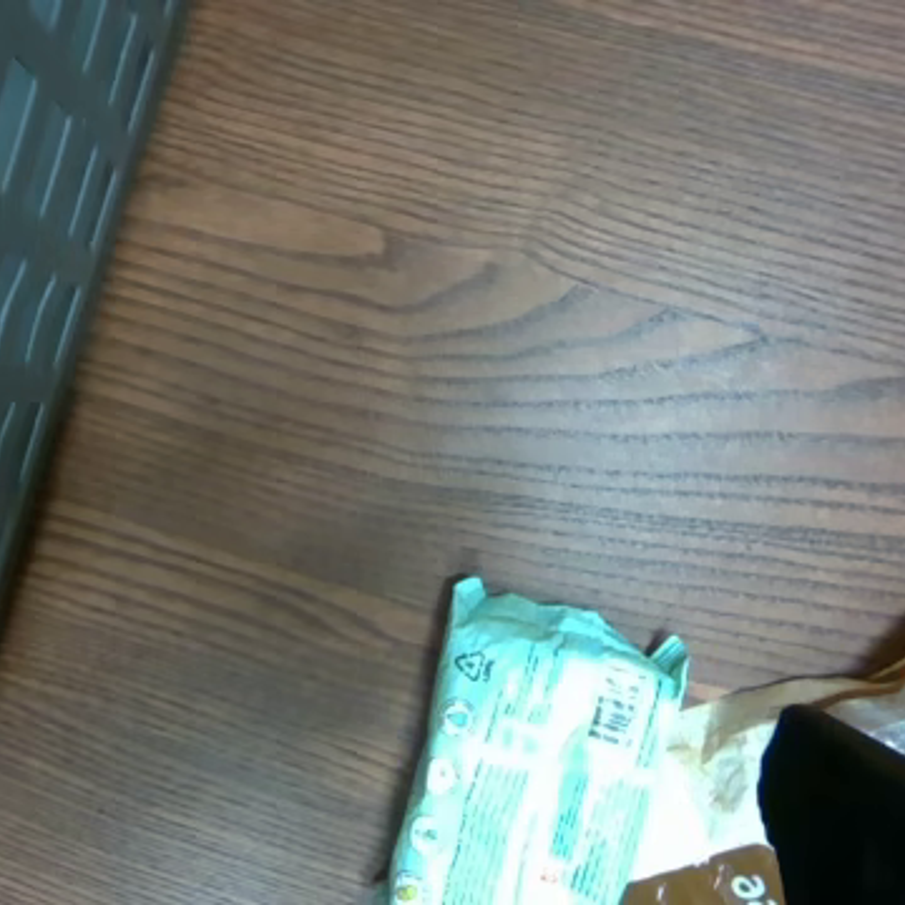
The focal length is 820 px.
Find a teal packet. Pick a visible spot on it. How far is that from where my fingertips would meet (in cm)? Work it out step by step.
Where the fingertips would meet: pixel (351, 743), depth ≈ 9.5 cm
Teal packet: pixel (554, 705), depth ≈ 25.7 cm
Ahead = object depth − fingertip depth = 25.7 − 9.5 = 16.2 cm
Right of the fingertips ≈ 6.2 cm
Down from the fingertips ≈ 4.5 cm
Distance = √(ahead² + right² + down²) = √(16.2² + 6.2² + 4.5²) = 17.9 cm
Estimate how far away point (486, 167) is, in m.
0.28
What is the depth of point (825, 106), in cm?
27.0
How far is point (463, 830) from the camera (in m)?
0.26
